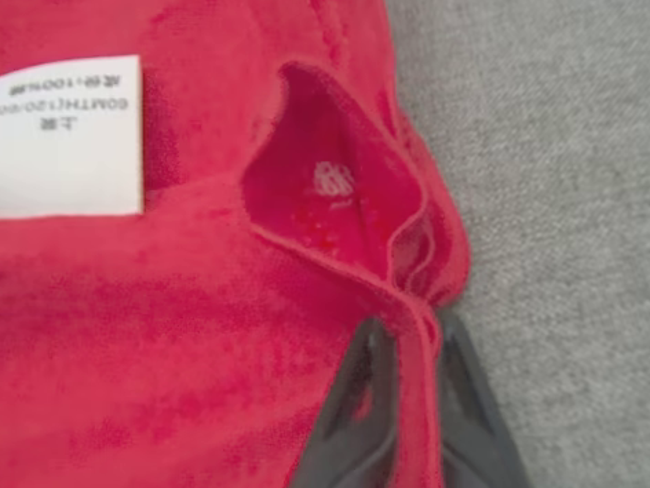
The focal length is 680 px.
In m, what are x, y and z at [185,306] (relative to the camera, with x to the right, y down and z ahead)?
(-0.021, 0.010, 0.105)

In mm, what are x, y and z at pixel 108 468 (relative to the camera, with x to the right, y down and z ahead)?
(-30, 31, 96)

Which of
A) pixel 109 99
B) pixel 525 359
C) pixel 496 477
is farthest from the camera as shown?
pixel 109 99

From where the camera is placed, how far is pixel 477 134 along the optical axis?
0.113m

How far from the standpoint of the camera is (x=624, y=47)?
112mm

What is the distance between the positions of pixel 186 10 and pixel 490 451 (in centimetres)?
10.9

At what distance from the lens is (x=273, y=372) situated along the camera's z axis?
0.320ft

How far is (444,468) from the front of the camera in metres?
0.072

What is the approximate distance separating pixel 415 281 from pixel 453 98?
0.128 ft

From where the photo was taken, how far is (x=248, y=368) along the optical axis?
9.9 centimetres

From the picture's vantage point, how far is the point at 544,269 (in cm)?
9.6

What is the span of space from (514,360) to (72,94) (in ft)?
0.287

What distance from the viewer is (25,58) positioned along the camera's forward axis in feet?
0.497

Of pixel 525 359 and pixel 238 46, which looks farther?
pixel 238 46

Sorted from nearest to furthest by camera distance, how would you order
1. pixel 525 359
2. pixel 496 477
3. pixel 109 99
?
pixel 496 477 → pixel 525 359 → pixel 109 99

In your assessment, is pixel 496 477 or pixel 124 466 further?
pixel 124 466

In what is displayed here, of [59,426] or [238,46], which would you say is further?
[238,46]

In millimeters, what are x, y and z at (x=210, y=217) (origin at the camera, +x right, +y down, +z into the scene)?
(-18, -4, 110)

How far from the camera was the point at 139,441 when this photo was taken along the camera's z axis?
0.320 ft

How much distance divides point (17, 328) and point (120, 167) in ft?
0.099

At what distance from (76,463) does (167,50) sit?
0.080 meters

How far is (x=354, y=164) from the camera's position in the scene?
0.348ft
